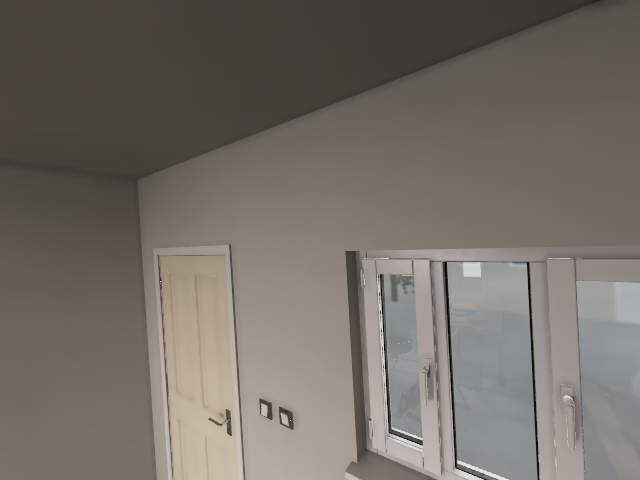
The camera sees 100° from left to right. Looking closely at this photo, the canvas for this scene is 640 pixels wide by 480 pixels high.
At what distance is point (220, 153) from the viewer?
5.037 feet

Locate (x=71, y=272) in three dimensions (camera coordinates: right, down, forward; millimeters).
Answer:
(-1657, 217, 1809)

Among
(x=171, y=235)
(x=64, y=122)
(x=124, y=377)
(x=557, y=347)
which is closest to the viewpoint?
(x=557, y=347)

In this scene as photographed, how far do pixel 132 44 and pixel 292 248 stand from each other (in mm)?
860

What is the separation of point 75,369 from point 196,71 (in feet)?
6.872

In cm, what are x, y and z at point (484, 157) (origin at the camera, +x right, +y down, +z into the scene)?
(49.3, -24.7, 81.3)

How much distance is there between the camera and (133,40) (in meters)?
0.704

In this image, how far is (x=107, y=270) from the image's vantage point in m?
1.970

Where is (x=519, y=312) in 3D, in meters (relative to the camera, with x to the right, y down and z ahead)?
(1.627, 0.591, 2.213)

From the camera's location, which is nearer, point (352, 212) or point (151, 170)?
point (352, 212)

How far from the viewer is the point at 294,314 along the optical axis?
4.166 feet

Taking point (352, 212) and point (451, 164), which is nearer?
point (451, 164)

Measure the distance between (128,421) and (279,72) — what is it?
258.7 cm

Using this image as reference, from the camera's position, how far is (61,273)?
5.801ft

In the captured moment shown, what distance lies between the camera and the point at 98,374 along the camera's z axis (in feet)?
6.245

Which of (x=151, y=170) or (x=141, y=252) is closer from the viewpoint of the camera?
(x=151, y=170)

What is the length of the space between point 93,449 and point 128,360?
1.872 ft

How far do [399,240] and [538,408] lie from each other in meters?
0.659

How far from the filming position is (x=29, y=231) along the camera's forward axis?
1658mm

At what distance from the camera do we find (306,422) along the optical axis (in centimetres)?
125.6

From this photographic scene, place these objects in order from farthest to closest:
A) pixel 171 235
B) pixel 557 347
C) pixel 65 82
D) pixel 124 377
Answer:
pixel 124 377
pixel 171 235
pixel 65 82
pixel 557 347

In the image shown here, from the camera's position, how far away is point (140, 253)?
215.1 centimetres

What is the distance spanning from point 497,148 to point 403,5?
457 millimetres
